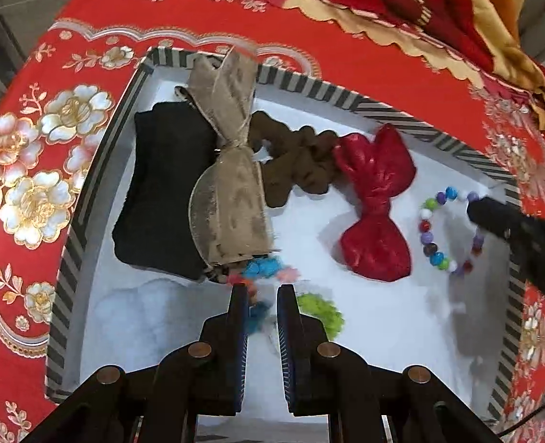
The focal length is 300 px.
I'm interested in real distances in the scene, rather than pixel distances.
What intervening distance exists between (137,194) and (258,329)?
4.08 inches

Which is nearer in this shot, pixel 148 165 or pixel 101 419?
pixel 101 419

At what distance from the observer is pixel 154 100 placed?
18.7cm

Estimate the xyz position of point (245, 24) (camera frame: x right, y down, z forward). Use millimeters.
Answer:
(-23, -182, 229)

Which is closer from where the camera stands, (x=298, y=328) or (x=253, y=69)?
(x=298, y=328)

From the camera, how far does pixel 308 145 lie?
179 mm

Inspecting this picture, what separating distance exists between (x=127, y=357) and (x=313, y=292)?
115 millimetres

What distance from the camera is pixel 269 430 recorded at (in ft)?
0.50

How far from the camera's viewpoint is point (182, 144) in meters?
0.15

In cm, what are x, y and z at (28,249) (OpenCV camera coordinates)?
(-16.4, 1.8, 14.9)

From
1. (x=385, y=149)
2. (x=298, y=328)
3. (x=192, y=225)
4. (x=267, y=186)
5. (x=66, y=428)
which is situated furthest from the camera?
(x=385, y=149)

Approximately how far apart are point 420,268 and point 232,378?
0.593ft

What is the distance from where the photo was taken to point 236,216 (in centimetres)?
14.2

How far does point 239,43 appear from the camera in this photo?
22.1 cm

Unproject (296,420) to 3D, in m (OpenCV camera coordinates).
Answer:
(0.017, 0.128, 0.160)

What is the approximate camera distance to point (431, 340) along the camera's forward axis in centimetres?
19.2

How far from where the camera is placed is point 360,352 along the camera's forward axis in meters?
0.18

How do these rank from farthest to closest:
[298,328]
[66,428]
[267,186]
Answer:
[267,186]
[298,328]
[66,428]

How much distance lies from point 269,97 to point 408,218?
13.7 centimetres

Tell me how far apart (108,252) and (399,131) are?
0.730ft

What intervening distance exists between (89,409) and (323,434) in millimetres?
163

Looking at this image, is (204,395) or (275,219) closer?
(204,395)

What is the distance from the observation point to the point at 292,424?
0.521ft
